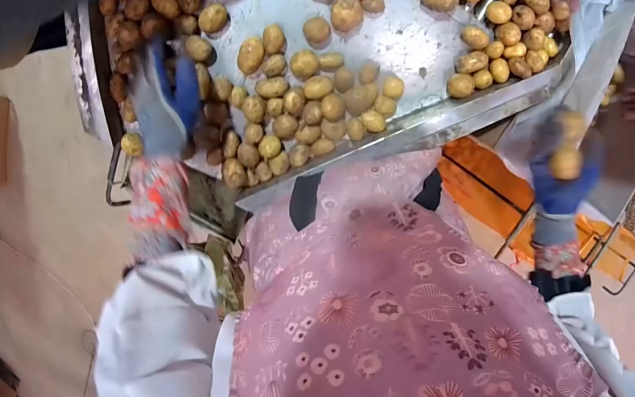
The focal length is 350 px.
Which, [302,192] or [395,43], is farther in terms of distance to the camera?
[395,43]

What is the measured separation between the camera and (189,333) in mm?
278

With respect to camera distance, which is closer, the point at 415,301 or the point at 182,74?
the point at 415,301

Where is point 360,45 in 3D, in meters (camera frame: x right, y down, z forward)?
(0.061, -0.236, 0.500)

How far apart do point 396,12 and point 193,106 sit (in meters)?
0.33

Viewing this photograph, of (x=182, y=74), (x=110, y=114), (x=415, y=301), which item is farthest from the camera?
(x=110, y=114)

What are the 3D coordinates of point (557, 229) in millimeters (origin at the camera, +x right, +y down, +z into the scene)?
(316, 49, 387)

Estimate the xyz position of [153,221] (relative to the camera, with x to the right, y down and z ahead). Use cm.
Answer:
(-18.3, 2.9, 35.9)

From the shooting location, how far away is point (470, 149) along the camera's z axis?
4.249 ft

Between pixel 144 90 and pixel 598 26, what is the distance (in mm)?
726

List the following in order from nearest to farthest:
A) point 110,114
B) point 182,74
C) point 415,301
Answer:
1. point 415,301
2. point 182,74
3. point 110,114

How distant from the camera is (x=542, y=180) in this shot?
1.254 feet

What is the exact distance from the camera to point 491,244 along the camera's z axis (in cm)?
107.7

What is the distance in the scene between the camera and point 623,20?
370 mm

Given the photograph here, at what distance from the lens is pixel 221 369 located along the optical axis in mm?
221

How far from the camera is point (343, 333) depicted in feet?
0.65

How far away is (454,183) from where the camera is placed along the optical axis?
1260 mm

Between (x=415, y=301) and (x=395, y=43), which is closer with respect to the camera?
(x=415, y=301)

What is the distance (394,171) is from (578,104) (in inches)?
13.52

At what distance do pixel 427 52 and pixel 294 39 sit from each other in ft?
0.70

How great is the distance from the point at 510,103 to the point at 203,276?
525 millimetres

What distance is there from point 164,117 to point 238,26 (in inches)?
7.74

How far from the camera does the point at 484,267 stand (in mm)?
238
